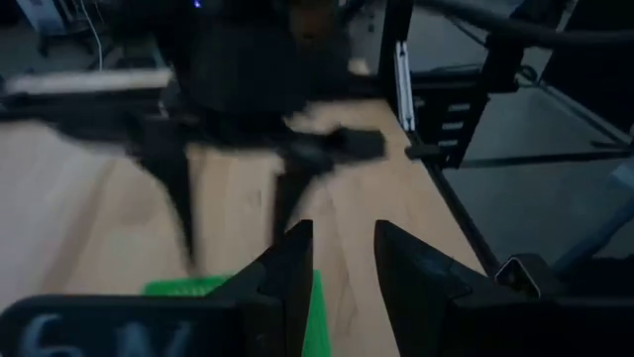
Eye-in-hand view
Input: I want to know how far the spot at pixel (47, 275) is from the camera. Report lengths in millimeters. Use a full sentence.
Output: Measured from the camera, the spot at pixel (47, 275) is 346 mm away.
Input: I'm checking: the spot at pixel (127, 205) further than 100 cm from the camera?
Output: No.
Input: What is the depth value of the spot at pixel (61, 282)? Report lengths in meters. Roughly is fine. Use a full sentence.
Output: Along the camera's viewing axis, the spot at pixel (61, 282) is 0.34 m out.
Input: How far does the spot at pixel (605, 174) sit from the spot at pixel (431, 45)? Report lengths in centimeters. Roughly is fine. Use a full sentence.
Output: The direct distance between the spot at pixel (431, 45) and the spot at pixel (605, 174) works out to 197 cm.
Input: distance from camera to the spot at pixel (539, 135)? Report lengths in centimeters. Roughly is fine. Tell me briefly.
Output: The spot at pixel (539, 135) sits 209 cm from the camera.
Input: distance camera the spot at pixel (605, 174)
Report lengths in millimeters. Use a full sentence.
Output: The spot at pixel (605, 174) is at a depth of 1800 mm.
